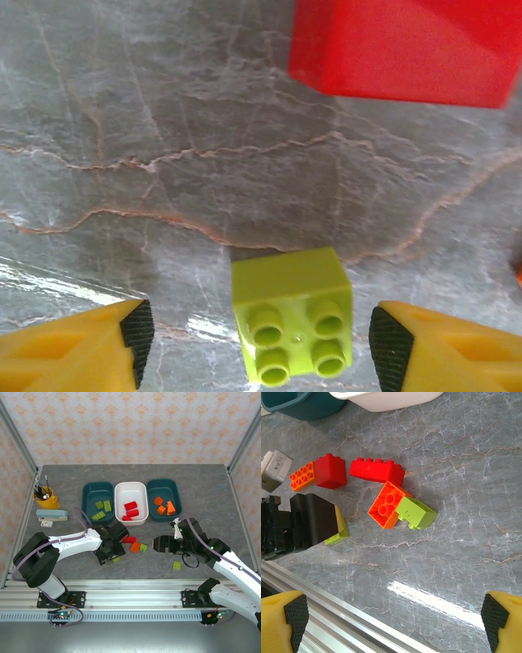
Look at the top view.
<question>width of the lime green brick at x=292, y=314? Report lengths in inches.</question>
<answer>approx. 1.2 inches</answer>
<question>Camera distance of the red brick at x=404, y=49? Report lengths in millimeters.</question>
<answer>approx. 47 millimeters</answer>
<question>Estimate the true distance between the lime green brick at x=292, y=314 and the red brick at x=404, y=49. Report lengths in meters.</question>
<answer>approx. 0.066 meters</answer>
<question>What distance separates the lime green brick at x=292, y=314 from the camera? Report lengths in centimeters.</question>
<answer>approx. 8.4 centimeters</answer>
